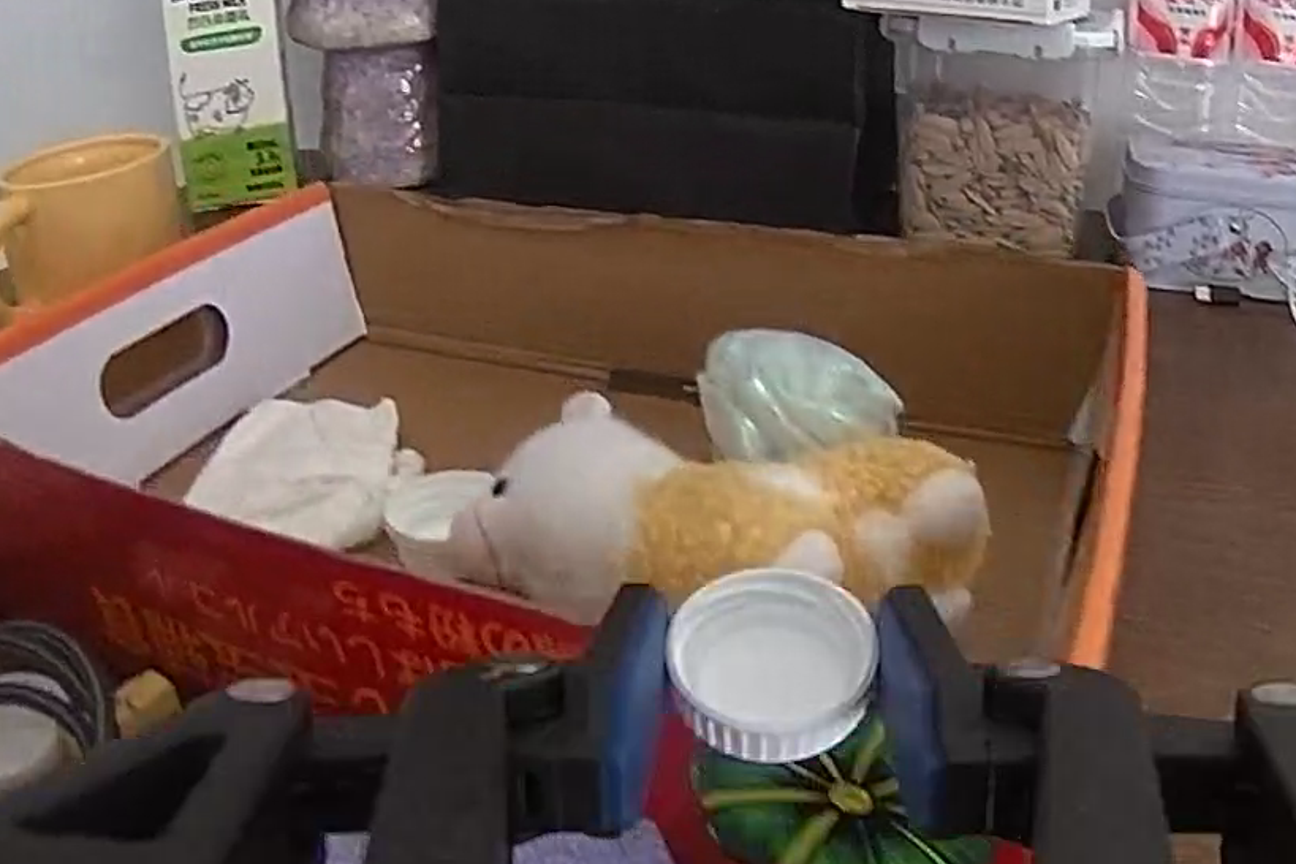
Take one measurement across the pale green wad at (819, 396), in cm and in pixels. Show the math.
Real span ~ 5.7 cm
Opposite edges: (700, 396), (898, 396)
Apparent span = 898 - 700 = 198 px
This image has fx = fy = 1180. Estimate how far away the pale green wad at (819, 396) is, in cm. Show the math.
Depth = focal length * real span / apparent span = 1180 * 5.7 / 198 = 34.0 cm
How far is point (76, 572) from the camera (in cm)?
26.0
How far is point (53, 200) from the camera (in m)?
0.468
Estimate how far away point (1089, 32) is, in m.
0.541
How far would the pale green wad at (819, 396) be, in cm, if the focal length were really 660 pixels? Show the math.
Depth = focal length * real span / apparent span = 660 * 5.7 / 198 = 19.0 cm
